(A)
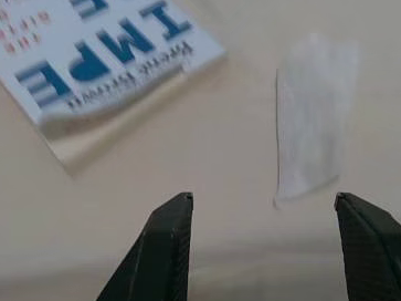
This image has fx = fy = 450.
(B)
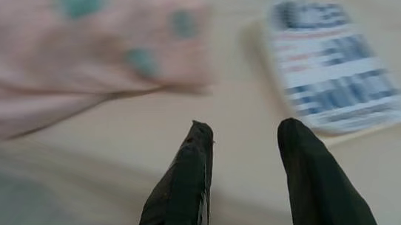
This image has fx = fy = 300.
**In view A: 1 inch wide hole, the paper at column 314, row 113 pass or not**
No

